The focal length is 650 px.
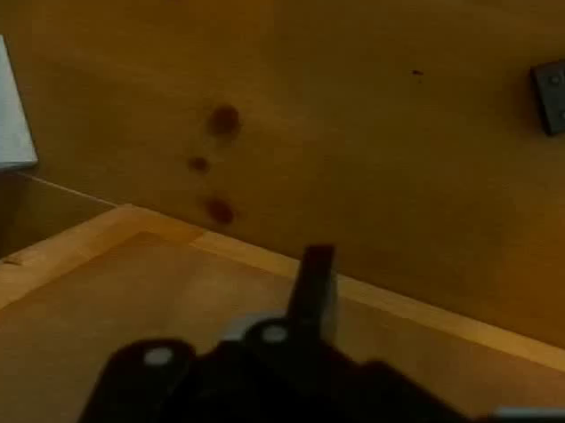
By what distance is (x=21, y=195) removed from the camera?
0.617m

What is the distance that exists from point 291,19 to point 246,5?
0.123 feet

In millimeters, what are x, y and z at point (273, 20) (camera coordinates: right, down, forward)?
(-6, -149, 511)

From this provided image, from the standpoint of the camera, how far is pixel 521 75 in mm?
458

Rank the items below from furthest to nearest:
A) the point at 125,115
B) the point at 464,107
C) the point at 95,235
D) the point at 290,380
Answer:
the point at 125,115
the point at 95,235
the point at 464,107
the point at 290,380

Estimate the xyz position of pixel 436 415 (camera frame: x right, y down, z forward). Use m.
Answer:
(0.021, 0.028, 0.087)

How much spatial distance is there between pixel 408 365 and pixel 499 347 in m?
0.101

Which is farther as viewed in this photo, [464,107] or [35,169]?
[35,169]

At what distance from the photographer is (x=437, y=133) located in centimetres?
48.7

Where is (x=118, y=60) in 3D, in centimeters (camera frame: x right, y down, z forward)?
(-13.1, -12.4, 56.0)

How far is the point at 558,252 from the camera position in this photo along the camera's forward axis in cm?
47.3

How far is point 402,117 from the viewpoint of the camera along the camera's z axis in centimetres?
49.3

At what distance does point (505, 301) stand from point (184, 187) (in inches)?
10.96

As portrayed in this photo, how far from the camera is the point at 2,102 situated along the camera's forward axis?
588mm

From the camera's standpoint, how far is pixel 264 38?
51.6cm

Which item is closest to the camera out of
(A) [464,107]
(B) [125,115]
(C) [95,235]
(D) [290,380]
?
(D) [290,380]

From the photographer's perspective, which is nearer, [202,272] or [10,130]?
[202,272]

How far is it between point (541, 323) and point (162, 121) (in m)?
0.346

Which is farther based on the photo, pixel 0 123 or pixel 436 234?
pixel 0 123

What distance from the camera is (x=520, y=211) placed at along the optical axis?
0.477 metres

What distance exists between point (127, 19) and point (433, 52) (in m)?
0.250

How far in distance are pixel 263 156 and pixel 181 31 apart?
119 mm

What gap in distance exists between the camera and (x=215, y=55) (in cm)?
53.2
